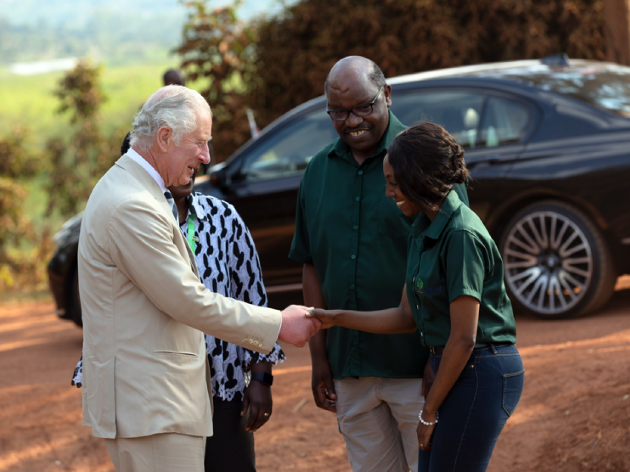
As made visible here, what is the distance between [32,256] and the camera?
99.3 feet

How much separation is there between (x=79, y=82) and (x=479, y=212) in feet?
73.1

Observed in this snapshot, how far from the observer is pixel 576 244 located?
470 inches

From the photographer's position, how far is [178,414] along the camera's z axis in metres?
5.05

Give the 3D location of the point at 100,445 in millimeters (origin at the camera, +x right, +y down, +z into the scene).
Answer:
(-1407, 1372, 10244)

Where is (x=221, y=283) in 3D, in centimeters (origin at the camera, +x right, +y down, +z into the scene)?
(-37, 19, 628)

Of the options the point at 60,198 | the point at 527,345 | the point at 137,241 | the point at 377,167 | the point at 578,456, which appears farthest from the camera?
the point at 60,198

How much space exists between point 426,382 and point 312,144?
7.91 m

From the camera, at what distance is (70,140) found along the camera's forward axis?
1430 inches

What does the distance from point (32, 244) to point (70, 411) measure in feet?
77.3

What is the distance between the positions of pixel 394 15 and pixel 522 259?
10.3 meters

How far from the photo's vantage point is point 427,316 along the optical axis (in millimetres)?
5168

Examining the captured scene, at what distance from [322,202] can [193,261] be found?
0.90 meters

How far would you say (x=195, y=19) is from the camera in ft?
81.7

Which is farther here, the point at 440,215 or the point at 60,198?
the point at 60,198

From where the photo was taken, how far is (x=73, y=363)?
564 inches

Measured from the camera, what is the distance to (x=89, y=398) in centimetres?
513

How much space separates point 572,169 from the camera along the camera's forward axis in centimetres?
1180

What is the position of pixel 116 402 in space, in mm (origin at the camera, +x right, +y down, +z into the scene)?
(-633, 531, 4998)

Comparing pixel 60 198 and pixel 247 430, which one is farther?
pixel 60 198

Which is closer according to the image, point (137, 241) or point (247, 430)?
point (137, 241)

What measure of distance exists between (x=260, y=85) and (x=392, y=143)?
60.4ft

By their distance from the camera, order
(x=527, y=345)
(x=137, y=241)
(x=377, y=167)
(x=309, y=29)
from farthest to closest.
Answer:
(x=309, y=29) → (x=527, y=345) → (x=377, y=167) → (x=137, y=241)
